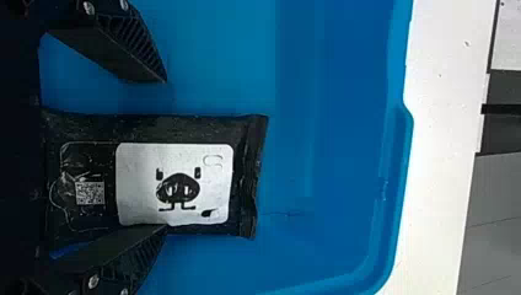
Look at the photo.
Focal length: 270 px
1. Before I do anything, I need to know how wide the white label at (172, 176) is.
6.6 cm.
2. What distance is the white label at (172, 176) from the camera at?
15.9 cm.
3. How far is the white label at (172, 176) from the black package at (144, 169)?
1.6 cm.
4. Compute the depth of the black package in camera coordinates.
15.4 cm.
